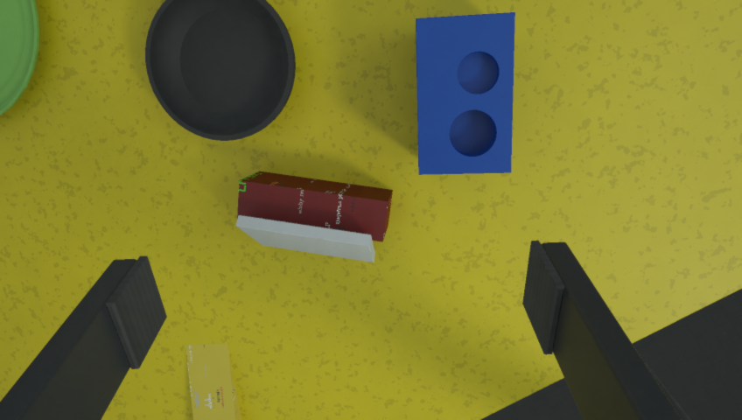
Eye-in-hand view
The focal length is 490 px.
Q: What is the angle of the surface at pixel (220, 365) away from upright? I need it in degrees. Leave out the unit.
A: 80
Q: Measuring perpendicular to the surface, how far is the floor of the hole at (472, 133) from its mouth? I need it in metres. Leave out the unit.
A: 0.019
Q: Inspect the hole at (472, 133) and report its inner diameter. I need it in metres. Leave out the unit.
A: 0.032
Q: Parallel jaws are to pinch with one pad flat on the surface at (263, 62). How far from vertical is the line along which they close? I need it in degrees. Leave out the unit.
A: 0
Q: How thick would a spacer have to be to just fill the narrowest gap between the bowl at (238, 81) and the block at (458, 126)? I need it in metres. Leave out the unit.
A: 0.099
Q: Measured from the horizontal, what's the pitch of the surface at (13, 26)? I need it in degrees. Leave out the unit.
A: 0
